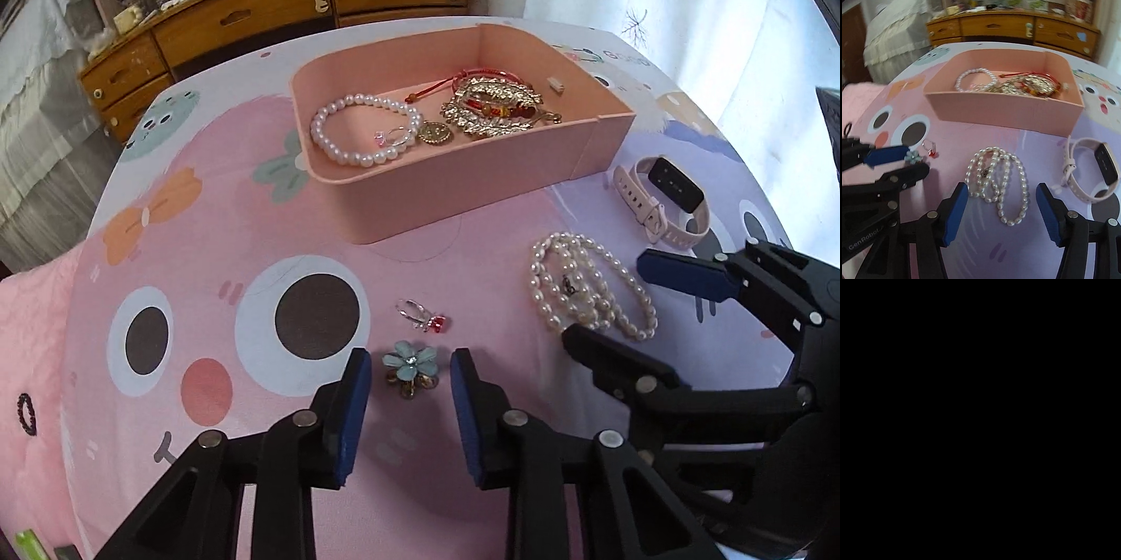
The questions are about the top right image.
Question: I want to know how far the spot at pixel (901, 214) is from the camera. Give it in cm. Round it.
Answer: 12 centimeters.

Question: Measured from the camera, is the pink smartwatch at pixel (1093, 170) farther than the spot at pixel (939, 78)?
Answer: Nope.

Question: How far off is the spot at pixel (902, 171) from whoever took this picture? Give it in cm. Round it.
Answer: 11 centimeters.

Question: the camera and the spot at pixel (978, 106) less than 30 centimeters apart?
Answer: Yep.

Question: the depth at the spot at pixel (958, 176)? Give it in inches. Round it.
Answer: 5 inches.

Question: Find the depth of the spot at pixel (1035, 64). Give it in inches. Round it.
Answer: 8 inches.

